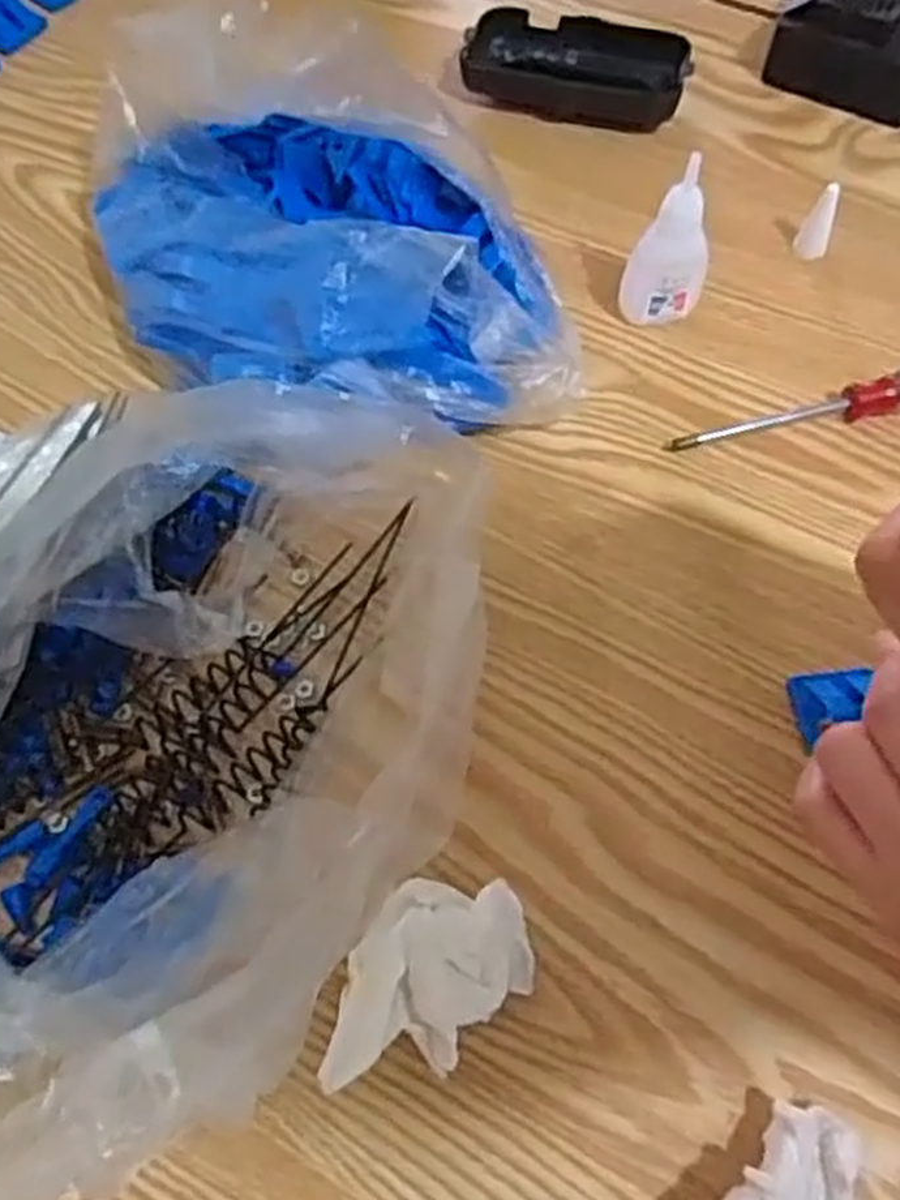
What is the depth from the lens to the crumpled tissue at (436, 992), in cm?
32.3
